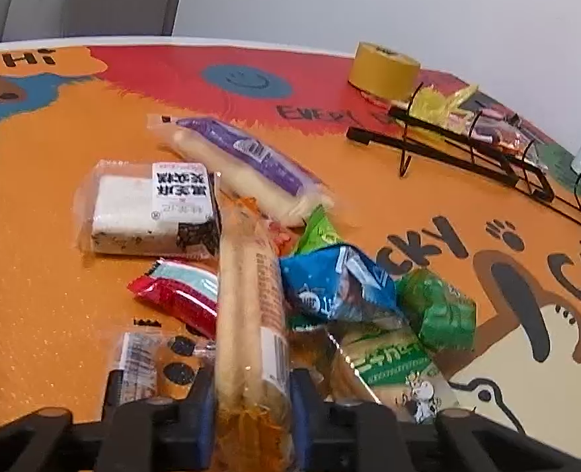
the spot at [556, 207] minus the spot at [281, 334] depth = 0.35 m
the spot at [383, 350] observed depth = 0.21 m
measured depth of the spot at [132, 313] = 0.22 m
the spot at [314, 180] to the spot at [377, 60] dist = 0.32 m
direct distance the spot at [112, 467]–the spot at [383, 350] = 0.16 m
